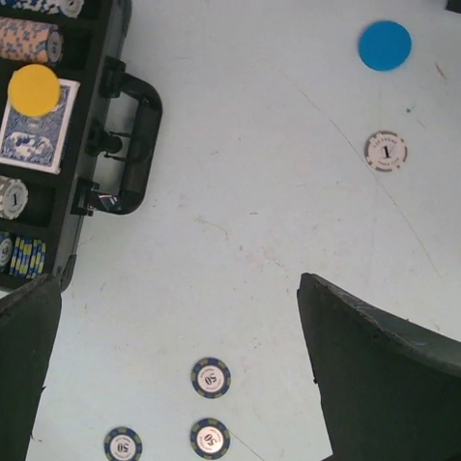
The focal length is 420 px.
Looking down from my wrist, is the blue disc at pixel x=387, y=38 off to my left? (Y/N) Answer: N.
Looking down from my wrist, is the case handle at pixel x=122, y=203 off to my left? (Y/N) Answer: Y.
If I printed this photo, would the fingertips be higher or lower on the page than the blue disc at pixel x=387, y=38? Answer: Lower.
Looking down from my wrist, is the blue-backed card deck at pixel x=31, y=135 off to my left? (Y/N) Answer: Y.
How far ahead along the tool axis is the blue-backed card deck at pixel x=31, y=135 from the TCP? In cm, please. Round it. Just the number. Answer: 24
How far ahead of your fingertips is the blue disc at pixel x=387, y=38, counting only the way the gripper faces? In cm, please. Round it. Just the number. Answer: 34
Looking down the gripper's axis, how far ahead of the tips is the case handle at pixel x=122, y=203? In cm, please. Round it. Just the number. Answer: 21
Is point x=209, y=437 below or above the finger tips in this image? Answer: Below.
